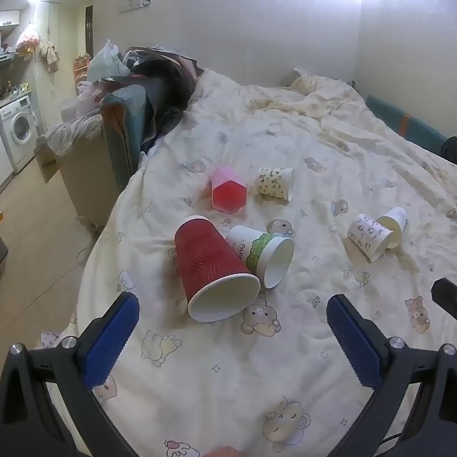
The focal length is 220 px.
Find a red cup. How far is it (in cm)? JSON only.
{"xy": [219, 287], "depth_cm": 22.1}
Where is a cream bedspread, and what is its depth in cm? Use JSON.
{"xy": [189, 386], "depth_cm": 17.9}
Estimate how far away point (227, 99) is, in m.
0.924
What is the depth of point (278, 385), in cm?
18.9
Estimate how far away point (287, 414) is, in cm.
16.3
